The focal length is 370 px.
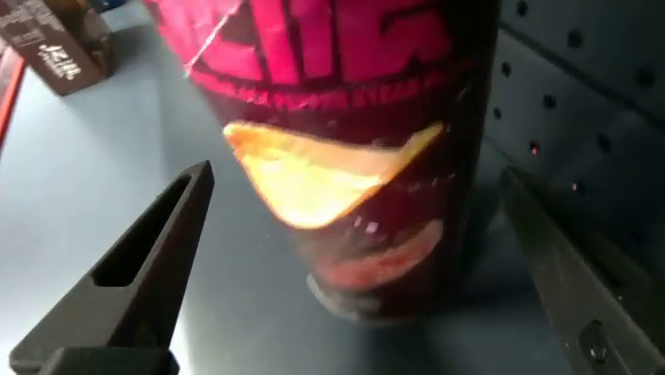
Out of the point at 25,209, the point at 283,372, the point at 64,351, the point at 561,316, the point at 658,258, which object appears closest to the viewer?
the point at 64,351

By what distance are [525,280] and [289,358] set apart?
0.338 ft

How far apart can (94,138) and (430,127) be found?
29.3 centimetres

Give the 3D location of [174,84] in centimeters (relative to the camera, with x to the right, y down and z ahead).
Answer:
(-13.1, -8.6, 30.8)

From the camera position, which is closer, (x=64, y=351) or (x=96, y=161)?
(x=64, y=351)

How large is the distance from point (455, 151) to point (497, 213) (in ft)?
0.363

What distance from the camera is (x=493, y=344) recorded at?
0.471 ft

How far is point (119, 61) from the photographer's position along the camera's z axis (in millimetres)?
342

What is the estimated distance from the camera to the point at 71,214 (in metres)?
0.235

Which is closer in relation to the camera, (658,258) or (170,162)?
(658,258)

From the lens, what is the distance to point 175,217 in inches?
3.65

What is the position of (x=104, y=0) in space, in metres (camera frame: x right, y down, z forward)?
(-0.237, -0.195, 0.384)

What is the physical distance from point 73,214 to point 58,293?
2.21 inches

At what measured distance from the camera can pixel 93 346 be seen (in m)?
0.062

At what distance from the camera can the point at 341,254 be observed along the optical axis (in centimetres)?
10.1

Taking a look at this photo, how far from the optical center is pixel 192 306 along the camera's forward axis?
0.588 ft

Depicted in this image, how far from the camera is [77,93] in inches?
12.85

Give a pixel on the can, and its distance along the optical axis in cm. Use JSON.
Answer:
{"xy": [345, 152], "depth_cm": 7.0}
